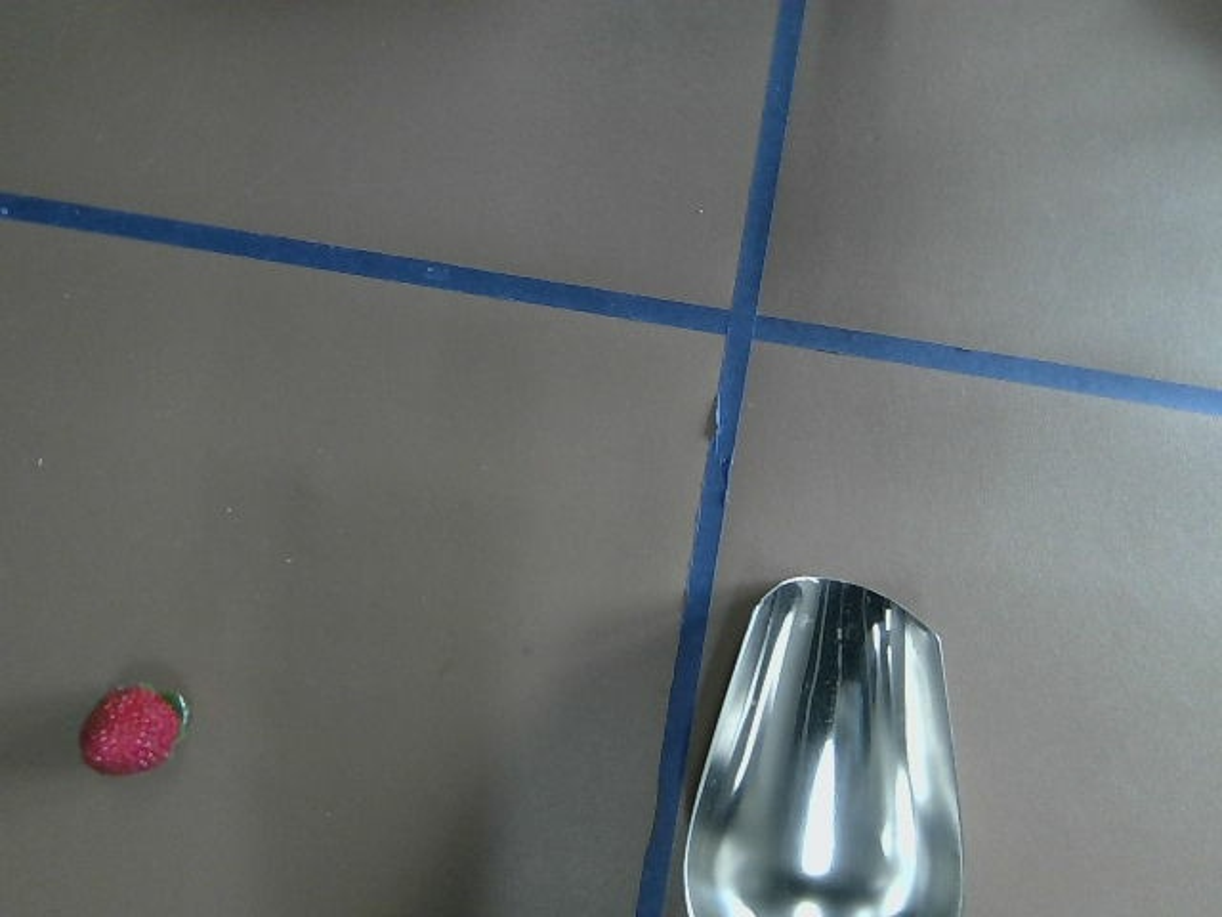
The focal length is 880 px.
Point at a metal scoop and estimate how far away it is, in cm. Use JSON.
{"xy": [778, 841], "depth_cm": 31.9}
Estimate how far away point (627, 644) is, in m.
0.35
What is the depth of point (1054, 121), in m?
0.38
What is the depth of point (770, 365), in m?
0.36
